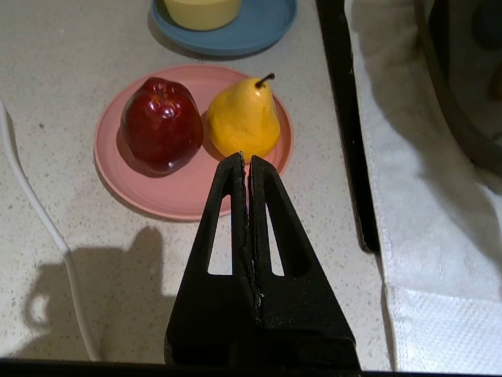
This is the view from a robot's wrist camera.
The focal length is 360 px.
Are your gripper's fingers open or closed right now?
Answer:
My gripper's fingers are closed, with their tips together.
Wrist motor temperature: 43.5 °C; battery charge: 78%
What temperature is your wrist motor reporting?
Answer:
My wrist motor is reporting 43.5 °C.
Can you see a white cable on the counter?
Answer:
Yes, on the left side.
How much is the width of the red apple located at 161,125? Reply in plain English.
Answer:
My estimate is 76 mm.
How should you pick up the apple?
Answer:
Grip it gently around its sides.
